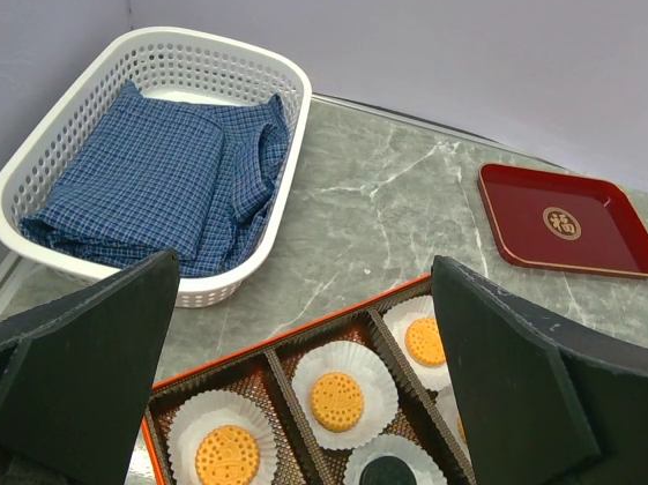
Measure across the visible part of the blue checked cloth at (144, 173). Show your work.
True span ≈ 20.3 cm
Opposite edges: (71, 163), (274, 192)
Span in the image = sqrt((274 - 71)^2 + (192 - 163)^2) = 205 px
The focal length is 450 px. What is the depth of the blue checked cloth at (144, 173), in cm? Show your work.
Depth = focal length * true span / span in the image = 450 * 20.3 / 205 = 44.6 cm
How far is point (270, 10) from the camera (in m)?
0.608
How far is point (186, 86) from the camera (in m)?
0.604
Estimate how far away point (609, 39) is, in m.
0.567
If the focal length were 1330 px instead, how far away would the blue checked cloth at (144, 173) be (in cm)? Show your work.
Depth = focal length * true span / span in the image = 1330 * 20.3 / 205 = 131.7 cm
